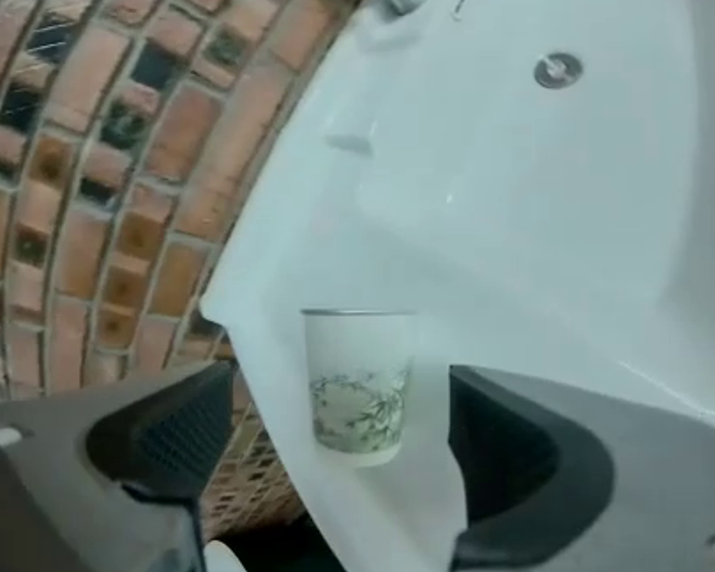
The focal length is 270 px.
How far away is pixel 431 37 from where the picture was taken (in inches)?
8.36

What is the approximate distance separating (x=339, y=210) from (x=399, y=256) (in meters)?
0.091

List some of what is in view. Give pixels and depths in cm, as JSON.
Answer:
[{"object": "white paper cup", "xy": [359, 382], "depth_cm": 14.1}]

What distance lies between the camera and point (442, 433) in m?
0.155

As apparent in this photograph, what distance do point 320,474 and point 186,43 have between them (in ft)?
1.396

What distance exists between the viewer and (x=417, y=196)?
0.208 m

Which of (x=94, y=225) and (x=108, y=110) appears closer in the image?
(x=108, y=110)

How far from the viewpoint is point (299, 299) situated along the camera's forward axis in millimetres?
258

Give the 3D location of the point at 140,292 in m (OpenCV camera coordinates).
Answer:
(-0.278, 0.019, 0.286)

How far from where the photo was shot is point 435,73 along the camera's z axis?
20.7 cm

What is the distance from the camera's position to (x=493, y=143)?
17.1 cm

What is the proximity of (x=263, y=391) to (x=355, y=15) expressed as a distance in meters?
0.480

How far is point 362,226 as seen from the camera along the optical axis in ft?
0.785

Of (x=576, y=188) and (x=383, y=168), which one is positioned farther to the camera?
(x=383, y=168)

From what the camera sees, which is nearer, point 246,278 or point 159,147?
point 159,147

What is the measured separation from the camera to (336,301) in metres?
0.232

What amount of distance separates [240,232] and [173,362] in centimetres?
24.3

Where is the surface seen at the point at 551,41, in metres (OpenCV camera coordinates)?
(0.183, -0.206, 0.149)
